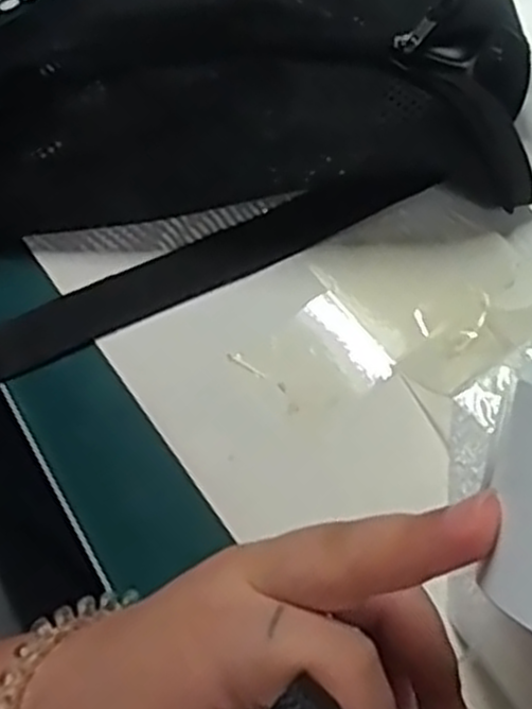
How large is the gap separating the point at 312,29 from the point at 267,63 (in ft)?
0.080

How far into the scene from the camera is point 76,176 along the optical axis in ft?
1.199

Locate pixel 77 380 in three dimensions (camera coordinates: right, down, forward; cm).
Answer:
(-7.3, 0.8, 34.5)

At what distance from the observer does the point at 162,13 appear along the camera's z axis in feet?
1.098

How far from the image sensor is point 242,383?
1.081ft

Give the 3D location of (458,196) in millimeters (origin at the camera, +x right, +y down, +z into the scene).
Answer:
(83, -68, 342)

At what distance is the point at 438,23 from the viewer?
31.3 cm

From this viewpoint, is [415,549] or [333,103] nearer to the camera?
[415,549]

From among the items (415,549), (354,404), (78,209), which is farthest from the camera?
(78,209)

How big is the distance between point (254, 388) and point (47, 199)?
0.426ft

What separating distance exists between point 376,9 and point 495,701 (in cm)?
25.6

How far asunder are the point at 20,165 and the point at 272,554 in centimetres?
22.1

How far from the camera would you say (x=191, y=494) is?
323 mm

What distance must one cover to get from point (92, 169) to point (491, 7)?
0.189m

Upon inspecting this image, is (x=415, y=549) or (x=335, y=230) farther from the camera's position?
(x=335, y=230)

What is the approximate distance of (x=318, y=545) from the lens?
0.703 ft

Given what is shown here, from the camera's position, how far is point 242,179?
0.355 m

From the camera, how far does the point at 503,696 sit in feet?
0.900

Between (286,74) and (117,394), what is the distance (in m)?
0.147

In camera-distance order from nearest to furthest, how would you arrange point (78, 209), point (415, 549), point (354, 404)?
point (415, 549) → point (354, 404) → point (78, 209)

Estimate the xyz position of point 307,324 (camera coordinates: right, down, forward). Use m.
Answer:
(0.017, -0.013, 0.333)

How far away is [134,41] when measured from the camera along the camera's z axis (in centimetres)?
33.8

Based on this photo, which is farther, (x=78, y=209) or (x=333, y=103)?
(x=78, y=209)
